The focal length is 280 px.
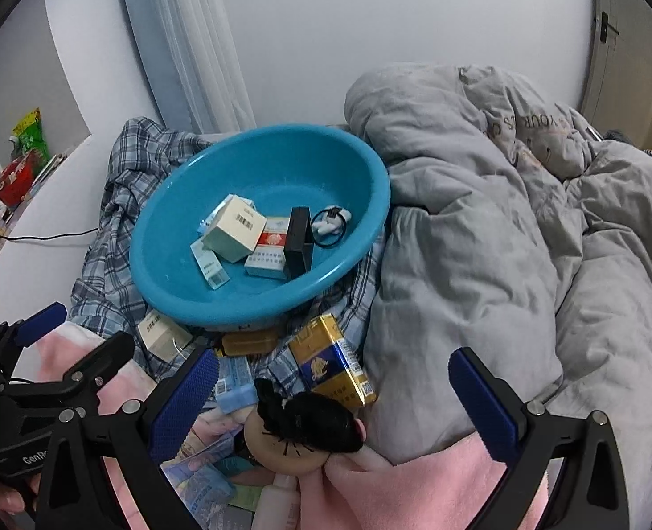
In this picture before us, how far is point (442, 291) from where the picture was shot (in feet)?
0.734

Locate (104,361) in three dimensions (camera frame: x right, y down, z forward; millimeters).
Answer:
(-114, 49, 100)

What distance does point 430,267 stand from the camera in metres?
0.245

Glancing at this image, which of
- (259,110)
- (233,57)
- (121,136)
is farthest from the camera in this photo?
(259,110)

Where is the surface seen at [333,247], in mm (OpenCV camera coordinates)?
(10, -24, 365)

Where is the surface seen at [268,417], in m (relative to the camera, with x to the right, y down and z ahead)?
(-0.048, 0.124, 0.196)

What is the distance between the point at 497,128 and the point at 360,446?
1.518 ft

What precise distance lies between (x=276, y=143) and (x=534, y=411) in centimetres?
46.3

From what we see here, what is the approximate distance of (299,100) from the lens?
4.164 feet

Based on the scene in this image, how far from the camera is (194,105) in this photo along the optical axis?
733 millimetres

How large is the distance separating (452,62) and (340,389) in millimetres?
1528

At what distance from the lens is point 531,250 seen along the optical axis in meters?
0.218

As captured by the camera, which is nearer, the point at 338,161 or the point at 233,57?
the point at 338,161

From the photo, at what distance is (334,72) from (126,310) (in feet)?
4.470

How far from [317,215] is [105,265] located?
0.329 metres

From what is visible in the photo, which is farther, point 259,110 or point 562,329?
point 259,110

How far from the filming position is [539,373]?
15.4cm

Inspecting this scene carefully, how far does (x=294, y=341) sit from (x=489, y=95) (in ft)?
1.604

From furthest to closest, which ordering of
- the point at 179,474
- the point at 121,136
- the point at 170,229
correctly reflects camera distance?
the point at 121,136, the point at 170,229, the point at 179,474

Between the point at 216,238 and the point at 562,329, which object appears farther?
the point at 216,238

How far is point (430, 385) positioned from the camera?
177mm

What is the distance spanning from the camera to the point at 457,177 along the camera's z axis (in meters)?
0.266

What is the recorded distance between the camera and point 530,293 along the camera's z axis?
0.629 ft
